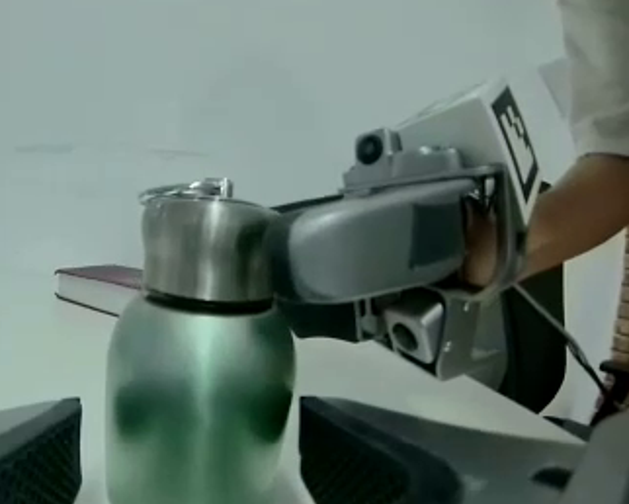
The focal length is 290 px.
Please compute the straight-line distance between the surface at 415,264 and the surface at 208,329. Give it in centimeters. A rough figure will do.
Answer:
Approximately 7 cm.
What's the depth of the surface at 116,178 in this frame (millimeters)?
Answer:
The depth is 502 mm.
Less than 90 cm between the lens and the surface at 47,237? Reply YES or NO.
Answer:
YES.
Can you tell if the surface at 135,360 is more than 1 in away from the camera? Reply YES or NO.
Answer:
YES.
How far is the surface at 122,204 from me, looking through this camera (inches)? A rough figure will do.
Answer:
20 in, roughly.
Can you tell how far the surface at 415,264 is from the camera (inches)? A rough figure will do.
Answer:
It's roughly 4 in from the lens.
